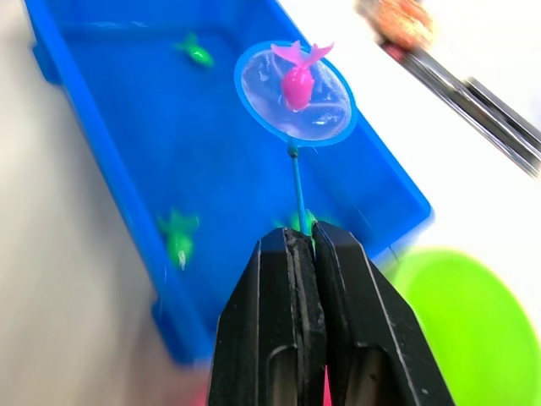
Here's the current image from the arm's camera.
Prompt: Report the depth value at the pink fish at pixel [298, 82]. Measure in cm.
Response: Roughly 17.6 centimetres.

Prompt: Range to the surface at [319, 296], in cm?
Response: Roughly 7.0 centimetres.

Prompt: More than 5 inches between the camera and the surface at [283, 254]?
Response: No

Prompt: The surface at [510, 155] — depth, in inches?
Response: 20.3 inches.

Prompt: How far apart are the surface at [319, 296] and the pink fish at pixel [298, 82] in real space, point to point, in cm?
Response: The distance is about 13.5 centimetres.

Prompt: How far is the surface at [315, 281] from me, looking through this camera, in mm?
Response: That's 68 millimetres.

